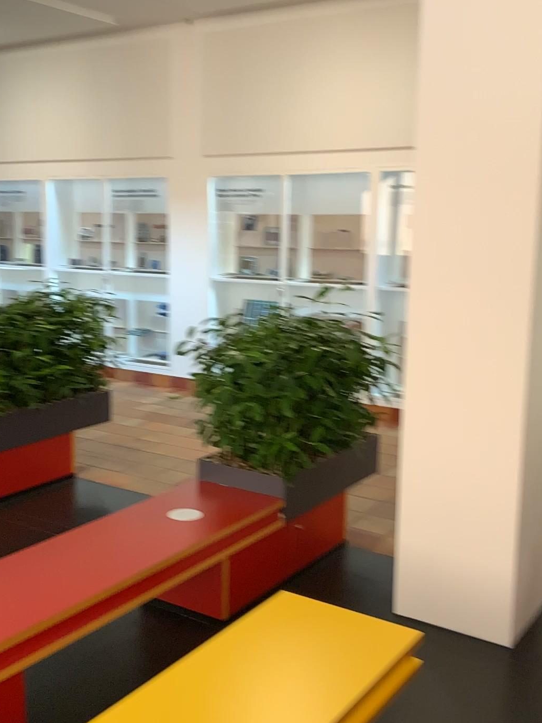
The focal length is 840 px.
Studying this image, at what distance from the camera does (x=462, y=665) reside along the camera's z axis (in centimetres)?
328

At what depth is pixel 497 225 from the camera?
127 inches

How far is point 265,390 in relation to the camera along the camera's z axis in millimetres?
3780

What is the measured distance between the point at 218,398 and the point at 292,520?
2.19 feet

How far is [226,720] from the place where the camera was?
2097 millimetres

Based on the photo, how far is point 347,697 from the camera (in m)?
2.22

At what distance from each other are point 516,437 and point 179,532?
1.40 metres

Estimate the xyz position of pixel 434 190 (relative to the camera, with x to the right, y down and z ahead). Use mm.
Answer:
(647, -678, 3316)

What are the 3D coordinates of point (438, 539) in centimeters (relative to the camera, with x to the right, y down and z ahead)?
(70, 75, 353)

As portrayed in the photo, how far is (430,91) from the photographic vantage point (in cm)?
328

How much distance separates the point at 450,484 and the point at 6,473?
2751mm

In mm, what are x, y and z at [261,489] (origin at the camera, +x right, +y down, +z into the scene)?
(-44, 595, 3922)

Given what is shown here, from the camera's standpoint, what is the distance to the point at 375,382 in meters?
4.40

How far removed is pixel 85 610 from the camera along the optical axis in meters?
2.80

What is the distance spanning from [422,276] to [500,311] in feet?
1.12

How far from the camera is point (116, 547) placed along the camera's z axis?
3216mm

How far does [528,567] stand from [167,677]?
1912 mm
